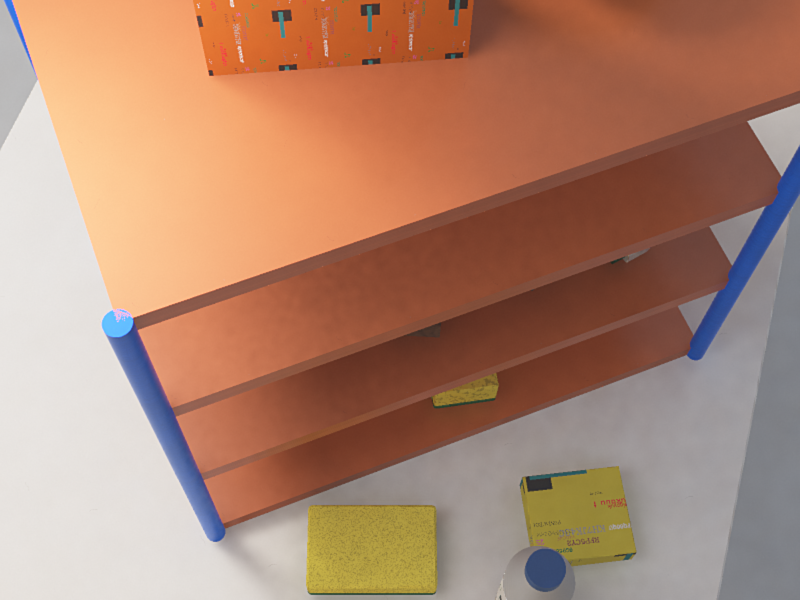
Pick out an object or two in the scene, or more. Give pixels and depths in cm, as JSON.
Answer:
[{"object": "box", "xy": [579, 515], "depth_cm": 104.4}, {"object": "sponge", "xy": [371, 550], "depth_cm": 102.7}]

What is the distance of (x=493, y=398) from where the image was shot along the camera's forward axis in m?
1.094

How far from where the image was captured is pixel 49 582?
1039 mm

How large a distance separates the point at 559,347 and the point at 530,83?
0.299 metres

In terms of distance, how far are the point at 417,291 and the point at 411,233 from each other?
0.129 meters

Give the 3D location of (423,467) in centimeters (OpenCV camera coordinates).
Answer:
(2.1, 15.0, 108.8)

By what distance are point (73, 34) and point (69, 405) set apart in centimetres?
45.1

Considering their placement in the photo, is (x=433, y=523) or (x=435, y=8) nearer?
(x=435, y=8)

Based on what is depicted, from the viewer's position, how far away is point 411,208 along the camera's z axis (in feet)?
2.308

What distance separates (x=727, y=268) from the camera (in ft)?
3.291

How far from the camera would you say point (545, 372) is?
3.647 ft

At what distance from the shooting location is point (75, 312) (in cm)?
115.0

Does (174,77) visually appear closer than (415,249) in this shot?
Yes

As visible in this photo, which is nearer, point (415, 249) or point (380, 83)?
point (380, 83)

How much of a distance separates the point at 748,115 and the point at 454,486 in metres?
0.466

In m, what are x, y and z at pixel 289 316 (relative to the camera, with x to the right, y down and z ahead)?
(-0.075, 0.011, 0.826)

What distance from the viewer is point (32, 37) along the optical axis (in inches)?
29.67

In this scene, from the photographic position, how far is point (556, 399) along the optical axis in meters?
1.103
